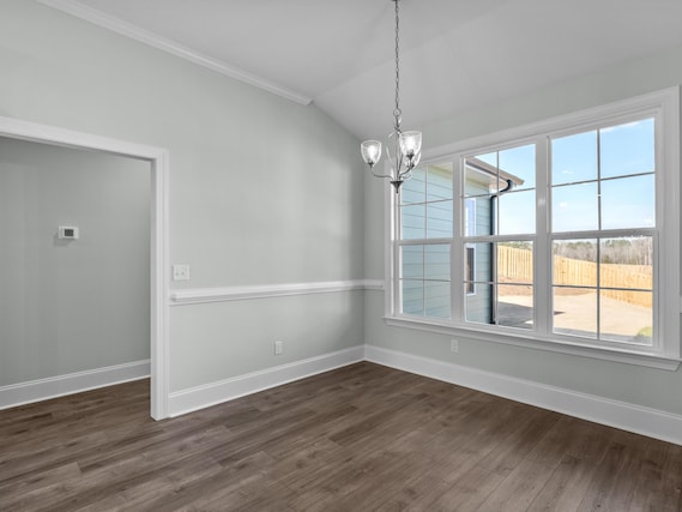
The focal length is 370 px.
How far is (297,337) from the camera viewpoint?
403 cm

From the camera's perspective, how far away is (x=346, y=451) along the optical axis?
2.54 m

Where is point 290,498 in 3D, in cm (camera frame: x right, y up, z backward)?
(-28, -133, -205)

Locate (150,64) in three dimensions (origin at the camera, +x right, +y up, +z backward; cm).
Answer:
(-153, 155, -302)

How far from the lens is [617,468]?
230 cm

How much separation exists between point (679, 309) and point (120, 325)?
4.92m

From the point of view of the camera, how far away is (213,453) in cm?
251

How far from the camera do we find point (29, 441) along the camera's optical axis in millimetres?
2667

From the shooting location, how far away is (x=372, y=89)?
3.78 metres

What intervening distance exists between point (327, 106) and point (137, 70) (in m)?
1.90

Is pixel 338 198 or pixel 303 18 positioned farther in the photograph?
pixel 338 198

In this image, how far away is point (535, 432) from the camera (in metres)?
2.78

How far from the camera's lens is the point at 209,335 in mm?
3344

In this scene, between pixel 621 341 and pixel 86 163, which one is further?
pixel 86 163

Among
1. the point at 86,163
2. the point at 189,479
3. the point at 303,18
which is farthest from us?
the point at 86,163

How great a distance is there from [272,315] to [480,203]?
2395 millimetres

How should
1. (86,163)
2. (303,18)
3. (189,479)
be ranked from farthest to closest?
(86,163) → (303,18) → (189,479)

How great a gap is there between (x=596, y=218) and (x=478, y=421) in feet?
6.21

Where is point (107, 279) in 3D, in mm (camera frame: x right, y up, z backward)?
(-2416, -248, -3878)

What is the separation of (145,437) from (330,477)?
4.77 ft

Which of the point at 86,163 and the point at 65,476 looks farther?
the point at 86,163

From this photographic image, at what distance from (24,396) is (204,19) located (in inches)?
141

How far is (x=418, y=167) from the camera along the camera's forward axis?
13.9 feet
